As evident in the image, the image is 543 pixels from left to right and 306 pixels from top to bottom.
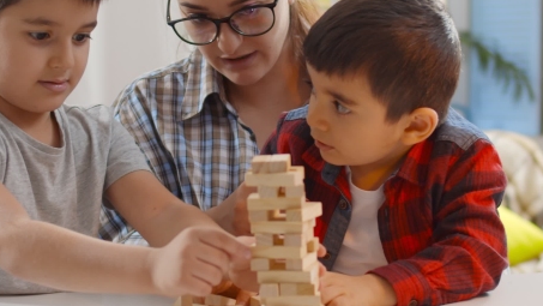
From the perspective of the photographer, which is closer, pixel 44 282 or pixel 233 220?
pixel 44 282

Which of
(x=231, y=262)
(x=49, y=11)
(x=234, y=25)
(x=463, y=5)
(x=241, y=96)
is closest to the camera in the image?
(x=231, y=262)

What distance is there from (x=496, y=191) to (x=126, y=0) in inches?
84.8

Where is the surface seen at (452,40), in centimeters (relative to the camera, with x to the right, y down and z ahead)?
(27, -17, 136)

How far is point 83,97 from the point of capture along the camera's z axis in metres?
3.18

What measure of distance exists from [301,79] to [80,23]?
630 millimetres

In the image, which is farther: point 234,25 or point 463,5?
point 463,5

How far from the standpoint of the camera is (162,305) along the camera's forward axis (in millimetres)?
1248

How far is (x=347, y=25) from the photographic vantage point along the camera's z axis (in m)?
1.27

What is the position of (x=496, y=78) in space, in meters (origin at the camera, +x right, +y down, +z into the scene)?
(0.97, -0.32, 3.93)

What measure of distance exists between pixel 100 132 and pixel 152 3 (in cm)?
170

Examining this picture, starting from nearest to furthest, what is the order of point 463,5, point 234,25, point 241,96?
1. point 234,25
2. point 241,96
3. point 463,5

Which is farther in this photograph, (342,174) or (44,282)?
(342,174)

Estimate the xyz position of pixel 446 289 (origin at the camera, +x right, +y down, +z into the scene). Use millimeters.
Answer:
(237, 184, 1245)

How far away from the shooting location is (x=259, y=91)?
196 cm

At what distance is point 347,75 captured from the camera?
1.27 meters

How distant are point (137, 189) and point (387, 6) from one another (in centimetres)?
54

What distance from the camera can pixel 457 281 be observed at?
1.25 m

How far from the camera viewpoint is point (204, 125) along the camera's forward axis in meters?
1.93

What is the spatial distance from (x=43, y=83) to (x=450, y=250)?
0.66 m

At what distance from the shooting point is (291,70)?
6.40 ft

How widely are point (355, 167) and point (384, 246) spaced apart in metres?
0.14

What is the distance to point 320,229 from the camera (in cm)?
140
